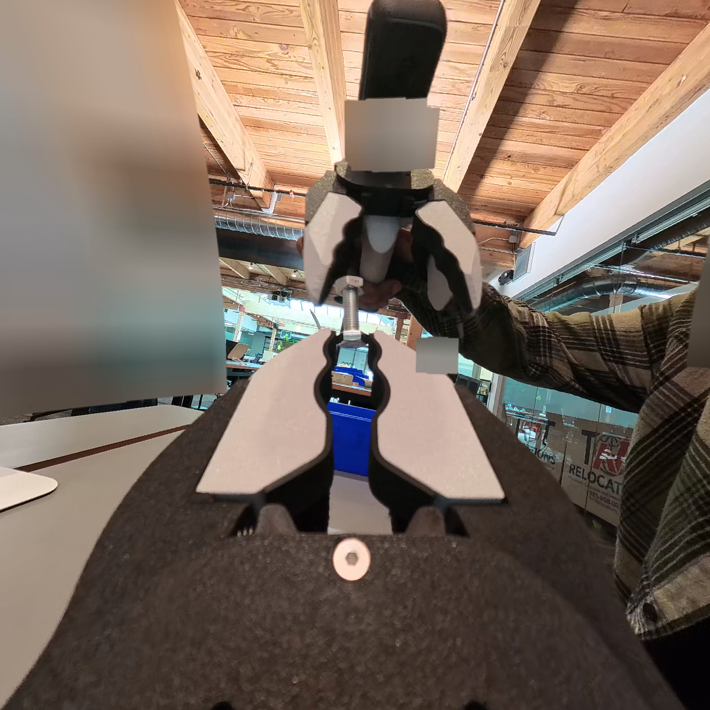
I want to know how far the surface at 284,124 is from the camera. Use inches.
Around 126.7 in.
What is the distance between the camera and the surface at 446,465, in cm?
Around 7.0 cm.
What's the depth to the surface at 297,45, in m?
Around 2.393 m.
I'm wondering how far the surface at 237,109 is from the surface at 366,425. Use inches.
Around 155.8 in.
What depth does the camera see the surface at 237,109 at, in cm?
Around 313.4 cm.
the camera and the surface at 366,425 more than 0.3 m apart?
Yes.
